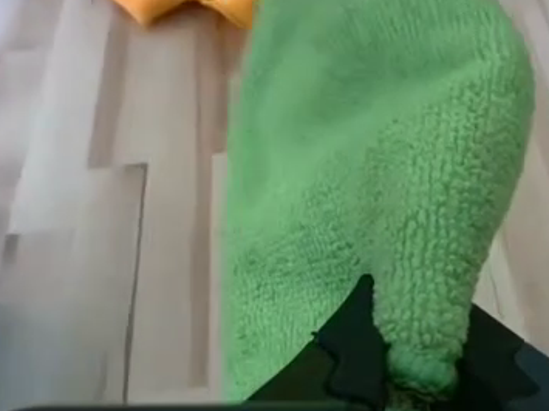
Measured in 3D, the distance from the surface at <95, 90> to the surface at <197, 269> is 177 mm.
The surface at <70, 190> has a depth from the camera of 356 mm.
The scene depth at the surface at <167, 315> is 298 mm.
